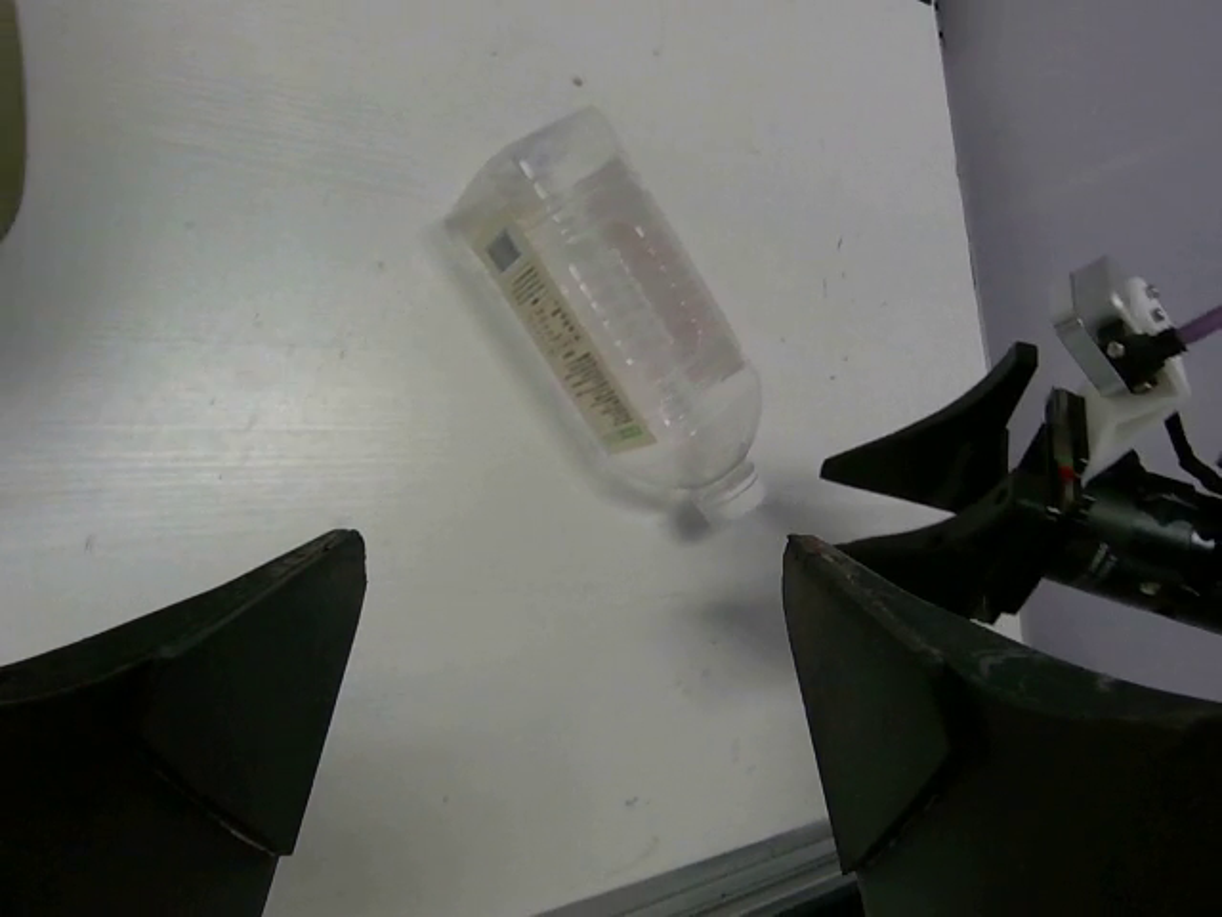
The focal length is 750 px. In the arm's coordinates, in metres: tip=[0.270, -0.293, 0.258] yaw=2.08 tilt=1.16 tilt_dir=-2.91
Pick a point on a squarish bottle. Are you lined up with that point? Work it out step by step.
Squarish bottle: pixel (575, 247)
Where the gripper would land if lowered vertically: (315, 584)
Error right in the image ≈ 0.094 m
Error up in the image ≈ 0.162 m
Image right, in the arm's axes = (cos(yaw), sin(yaw)) = (cos(2.08), sin(2.08)) = (-0.487, 0.873)
Image up, in the arm's axes = (-sin(yaw), cos(yaw)) = (-0.873, -0.487)
Move = error right × image right + error up × image up = 0.094 × (-0.487, 0.873) + 0.162 × (-0.873, -0.487) = (-0.187, 0.003) m
Target = tip + move = (0.270, -0.293) + (-0.187, 0.003) = (0.083, -0.290) m
Length of the move = √((-0.187)² + 0.003²) = 0.187 m
Lined up (within 0.02 m)? 0.187 ≥ 0.02, so no
